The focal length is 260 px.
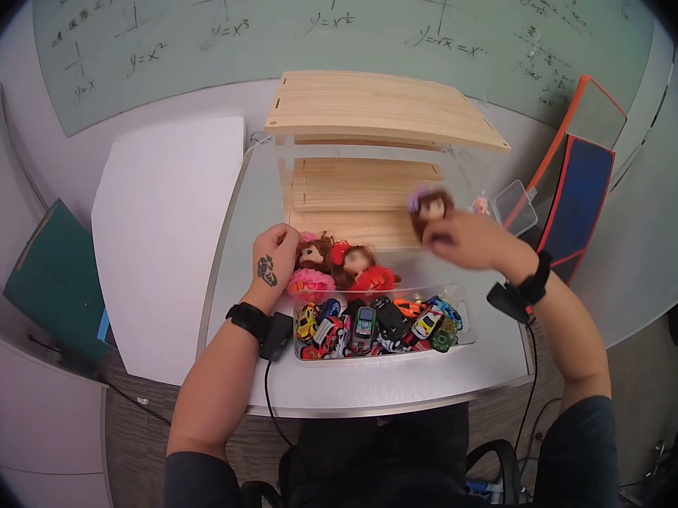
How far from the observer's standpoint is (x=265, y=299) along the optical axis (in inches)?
14.10

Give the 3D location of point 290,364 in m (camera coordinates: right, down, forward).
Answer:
(-0.073, 0.168, 0.365)

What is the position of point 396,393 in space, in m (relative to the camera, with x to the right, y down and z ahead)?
(0.087, 0.210, 0.344)

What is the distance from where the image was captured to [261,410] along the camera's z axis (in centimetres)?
33.8

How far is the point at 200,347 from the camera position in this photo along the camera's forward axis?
353 mm

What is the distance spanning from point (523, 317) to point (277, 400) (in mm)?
378

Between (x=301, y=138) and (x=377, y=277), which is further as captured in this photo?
(x=301, y=138)

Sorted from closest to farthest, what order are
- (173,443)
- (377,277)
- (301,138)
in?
1. (173,443)
2. (377,277)
3. (301,138)

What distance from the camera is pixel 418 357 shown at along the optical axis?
0.372 metres

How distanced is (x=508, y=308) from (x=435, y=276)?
0.187m

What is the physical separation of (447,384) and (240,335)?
323mm

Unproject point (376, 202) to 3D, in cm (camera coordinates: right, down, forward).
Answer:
(7.3, -9.9, 49.1)

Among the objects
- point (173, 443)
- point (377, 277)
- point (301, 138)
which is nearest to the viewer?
point (173, 443)

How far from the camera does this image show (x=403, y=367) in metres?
0.365

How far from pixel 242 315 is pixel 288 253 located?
11.2 centimetres

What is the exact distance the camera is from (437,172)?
49.7 cm

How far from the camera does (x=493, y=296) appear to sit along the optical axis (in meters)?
0.310

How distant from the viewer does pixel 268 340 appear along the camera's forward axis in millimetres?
341

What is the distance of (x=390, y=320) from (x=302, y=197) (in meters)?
0.272

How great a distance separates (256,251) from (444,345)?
0.299 metres

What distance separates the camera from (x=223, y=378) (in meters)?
0.283
